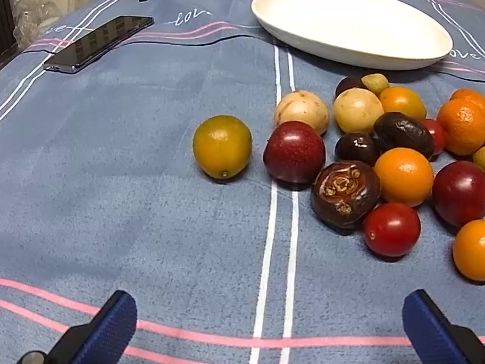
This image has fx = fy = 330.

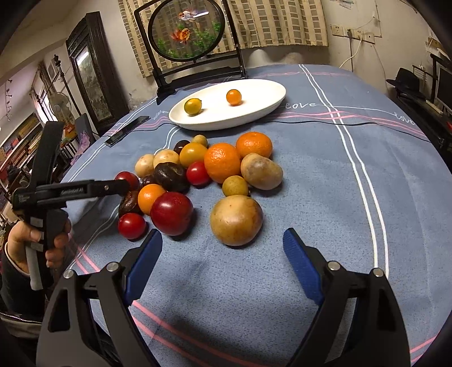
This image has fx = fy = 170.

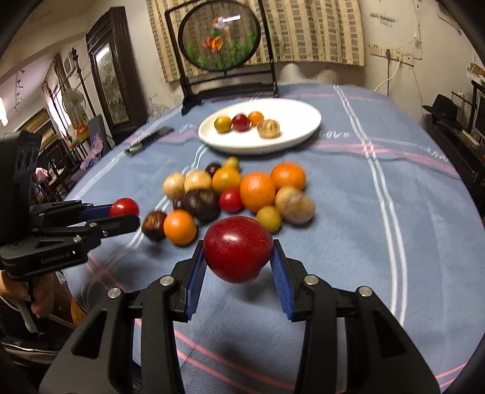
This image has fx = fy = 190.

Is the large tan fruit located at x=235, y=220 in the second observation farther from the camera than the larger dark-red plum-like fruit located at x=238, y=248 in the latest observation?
yep
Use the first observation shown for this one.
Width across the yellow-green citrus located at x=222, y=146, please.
approximately 3.7 cm
